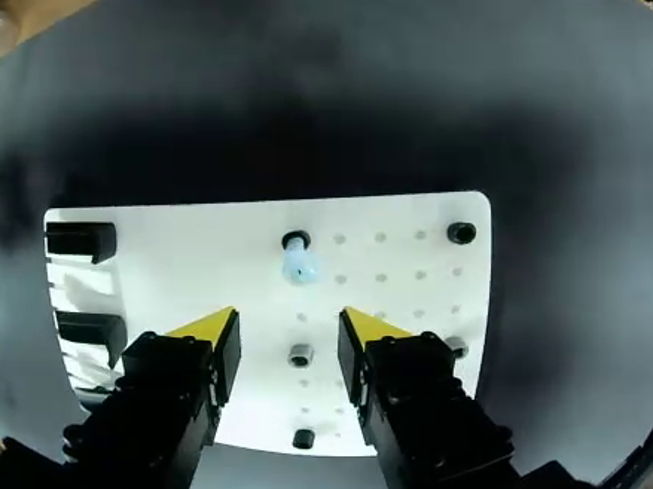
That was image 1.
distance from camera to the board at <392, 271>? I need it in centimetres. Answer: 15.5 cm.
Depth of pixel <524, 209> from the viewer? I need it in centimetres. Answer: 15.2 cm.
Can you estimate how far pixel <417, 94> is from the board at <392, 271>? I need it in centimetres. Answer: 9.4 cm.
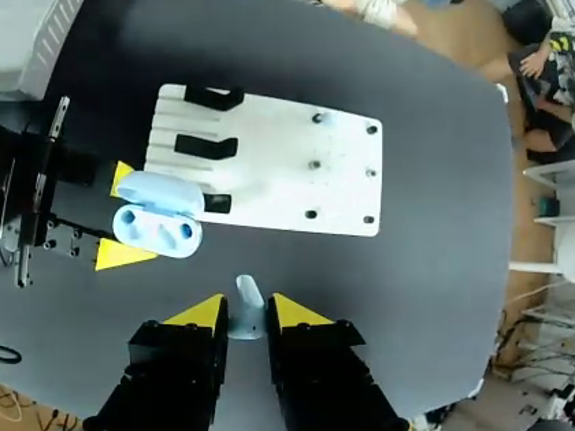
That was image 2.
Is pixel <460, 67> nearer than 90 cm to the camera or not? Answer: Yes.
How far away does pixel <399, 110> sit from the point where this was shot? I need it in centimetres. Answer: 39.6 cm.
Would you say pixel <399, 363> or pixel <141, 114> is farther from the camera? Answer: Pixel <399, 363>.
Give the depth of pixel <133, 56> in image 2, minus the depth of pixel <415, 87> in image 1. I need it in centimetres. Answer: 15.0 cm.
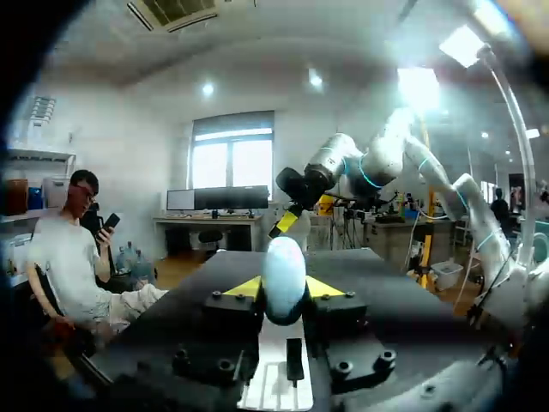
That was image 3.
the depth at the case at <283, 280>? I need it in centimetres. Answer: 9.5 cm.
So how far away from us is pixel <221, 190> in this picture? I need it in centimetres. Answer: 256.8 cm.
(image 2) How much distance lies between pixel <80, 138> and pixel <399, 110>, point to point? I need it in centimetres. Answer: 44.7 cm.
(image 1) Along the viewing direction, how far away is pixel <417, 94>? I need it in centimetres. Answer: 15.0 cm.
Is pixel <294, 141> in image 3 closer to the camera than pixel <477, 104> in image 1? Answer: No.
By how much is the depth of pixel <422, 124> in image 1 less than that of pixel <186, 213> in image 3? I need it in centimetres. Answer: 241.6 cm.
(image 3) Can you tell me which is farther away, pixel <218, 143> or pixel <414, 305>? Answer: Pixel <218, 143>.
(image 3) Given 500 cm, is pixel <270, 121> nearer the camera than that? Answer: Yes.
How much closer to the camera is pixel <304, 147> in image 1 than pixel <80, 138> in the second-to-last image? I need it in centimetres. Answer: 12.6 cm.
